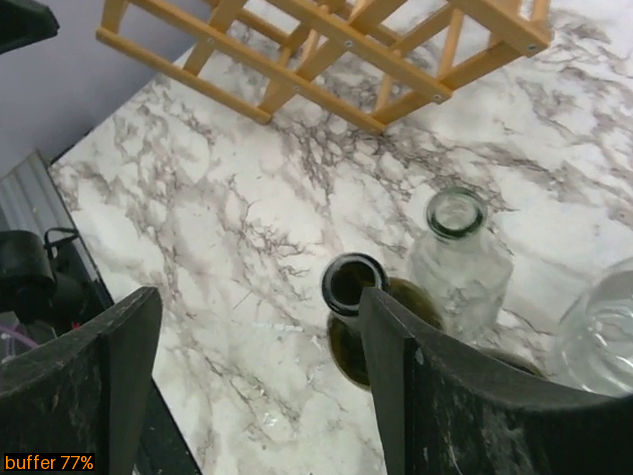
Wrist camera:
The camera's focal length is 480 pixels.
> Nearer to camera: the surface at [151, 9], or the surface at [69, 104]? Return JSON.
{"estimate": "surface at [151, 9]"}
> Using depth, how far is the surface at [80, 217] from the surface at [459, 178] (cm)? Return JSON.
{"estimate_cm": 51.0}
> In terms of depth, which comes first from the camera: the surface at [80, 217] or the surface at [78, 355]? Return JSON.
{"estimate": "surface at [78, 355]"}
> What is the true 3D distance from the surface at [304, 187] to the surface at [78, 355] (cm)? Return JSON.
{"estimate_cm": 50.0}
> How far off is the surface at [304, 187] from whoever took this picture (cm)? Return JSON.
{"estimate_cm": 57.9}
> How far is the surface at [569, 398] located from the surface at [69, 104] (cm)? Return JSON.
{"estimate_cm": 81.1}
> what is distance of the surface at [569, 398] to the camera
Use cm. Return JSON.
{"estimate_cm": 6.6}
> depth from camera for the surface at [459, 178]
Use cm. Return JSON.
{"estimate_cm": 53.2}
